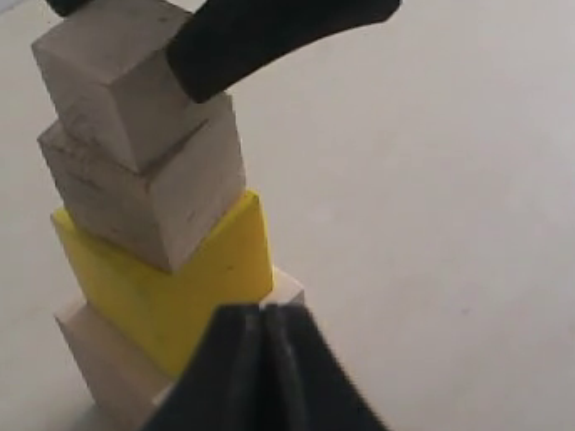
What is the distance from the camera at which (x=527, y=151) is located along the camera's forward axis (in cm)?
52.3

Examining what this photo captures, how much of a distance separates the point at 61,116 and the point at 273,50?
8.8 cm

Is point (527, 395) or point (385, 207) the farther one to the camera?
point (385, 207)

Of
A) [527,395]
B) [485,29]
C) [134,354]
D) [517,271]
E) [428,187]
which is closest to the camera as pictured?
[134,354]

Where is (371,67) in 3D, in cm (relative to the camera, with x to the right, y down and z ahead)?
(6.2, -10.8, 59.4)

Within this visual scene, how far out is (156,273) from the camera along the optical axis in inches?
11.82

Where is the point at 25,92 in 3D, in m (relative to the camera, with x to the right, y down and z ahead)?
(-0.199, -0.093, 0.615)

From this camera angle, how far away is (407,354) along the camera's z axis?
1.423 feet

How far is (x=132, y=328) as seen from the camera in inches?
13.30

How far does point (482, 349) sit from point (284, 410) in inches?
14.16

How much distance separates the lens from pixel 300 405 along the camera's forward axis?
89mm

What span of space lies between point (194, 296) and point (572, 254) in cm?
24.3

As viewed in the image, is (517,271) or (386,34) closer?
(517,271)

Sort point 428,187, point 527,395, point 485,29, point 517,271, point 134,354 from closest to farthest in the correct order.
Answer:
point 134,354 < point 527,395 < point 517,271 < point 428,187 < point 485,29

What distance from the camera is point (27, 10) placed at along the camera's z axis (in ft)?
2.271

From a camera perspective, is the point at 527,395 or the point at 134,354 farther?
the point at 527,395

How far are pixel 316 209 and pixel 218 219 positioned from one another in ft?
0.672

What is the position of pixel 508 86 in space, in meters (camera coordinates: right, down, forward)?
(0.152, -0.089, 0.567)

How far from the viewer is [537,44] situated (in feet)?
1.951

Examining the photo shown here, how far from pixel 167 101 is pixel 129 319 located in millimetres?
111

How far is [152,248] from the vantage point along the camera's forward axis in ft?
0.954

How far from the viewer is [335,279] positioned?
18.48 inches

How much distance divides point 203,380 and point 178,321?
0.231 m
